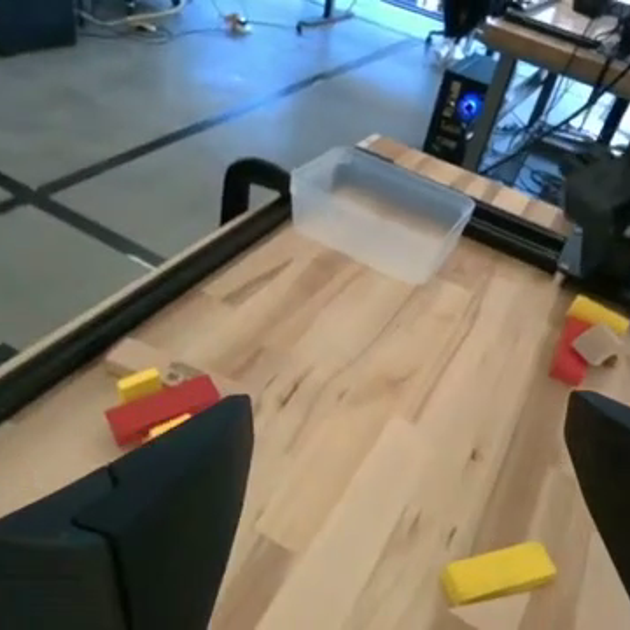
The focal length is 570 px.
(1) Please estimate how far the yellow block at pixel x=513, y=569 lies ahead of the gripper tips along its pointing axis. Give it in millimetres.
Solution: 199 millimetres
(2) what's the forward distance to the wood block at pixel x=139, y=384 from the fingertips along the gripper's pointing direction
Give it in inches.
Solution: 10.7 inches
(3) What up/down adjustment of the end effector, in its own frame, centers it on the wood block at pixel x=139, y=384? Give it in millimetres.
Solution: 128 millimetres down
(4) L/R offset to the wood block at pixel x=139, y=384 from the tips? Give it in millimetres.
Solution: 169 millimetres to the left
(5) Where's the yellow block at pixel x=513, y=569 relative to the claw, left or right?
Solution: right
